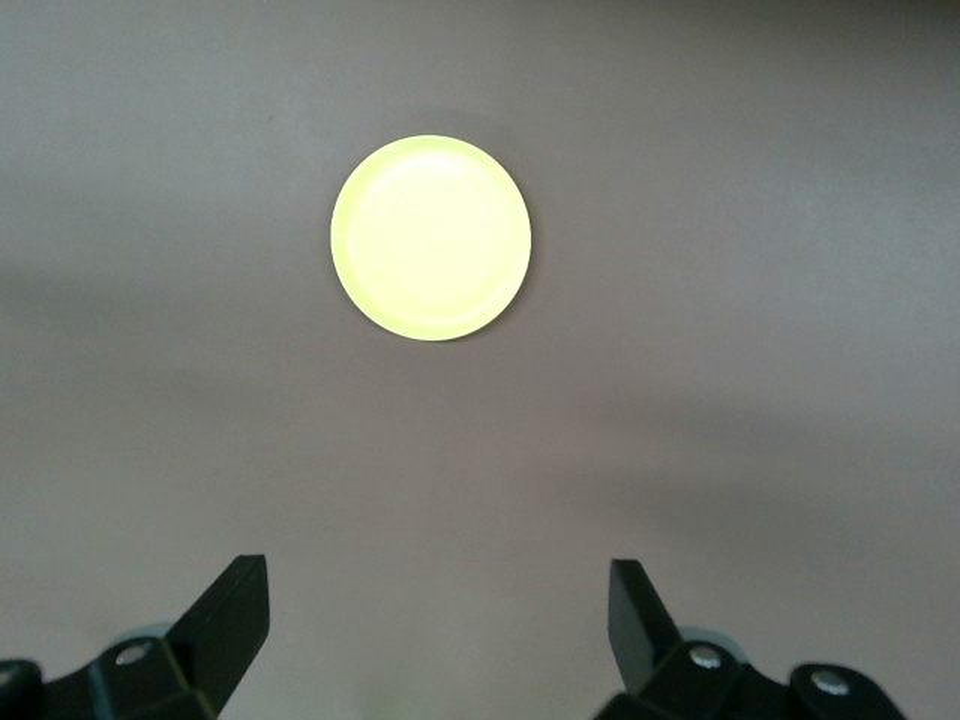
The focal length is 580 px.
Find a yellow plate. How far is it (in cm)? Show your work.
Position in the image: (431, 237)
Edges: (431, 135), (431, 341)
Size in pixels = 341 − 135 = 206 px
True size ≈ 18.8 cm
Depth = focal length × true size / size in pixels = 580 × 18.8 / 206 = 52.9 cm
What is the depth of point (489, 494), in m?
0.594
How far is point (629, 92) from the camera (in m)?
0.514
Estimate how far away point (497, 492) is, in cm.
59.4
